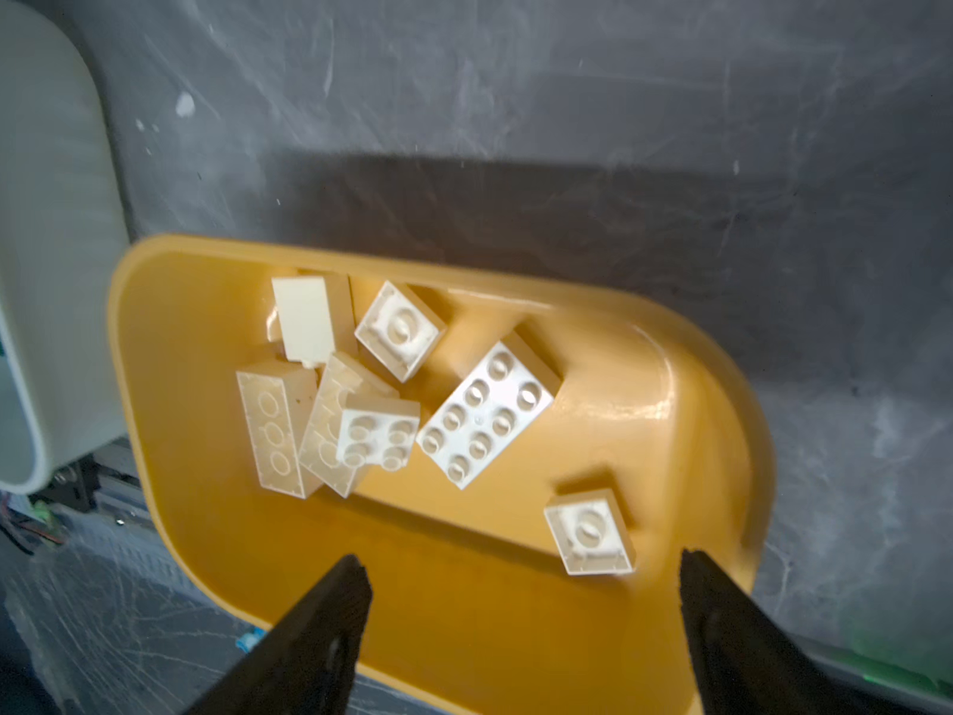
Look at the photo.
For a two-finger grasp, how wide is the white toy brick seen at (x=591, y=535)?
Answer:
33 millimeters
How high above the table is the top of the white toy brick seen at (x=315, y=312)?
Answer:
25 millimeters
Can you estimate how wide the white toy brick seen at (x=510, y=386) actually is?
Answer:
31 millimeters
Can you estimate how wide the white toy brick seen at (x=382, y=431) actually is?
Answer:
31 millimeters
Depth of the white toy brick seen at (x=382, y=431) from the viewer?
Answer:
174 millimeters
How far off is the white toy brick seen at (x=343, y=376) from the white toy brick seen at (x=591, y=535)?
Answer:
131 millimeters
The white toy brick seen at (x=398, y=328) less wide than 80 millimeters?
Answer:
yes
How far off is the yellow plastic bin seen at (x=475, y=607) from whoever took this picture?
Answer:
187 millimeters
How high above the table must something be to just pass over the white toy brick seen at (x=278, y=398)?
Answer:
29 millimeters
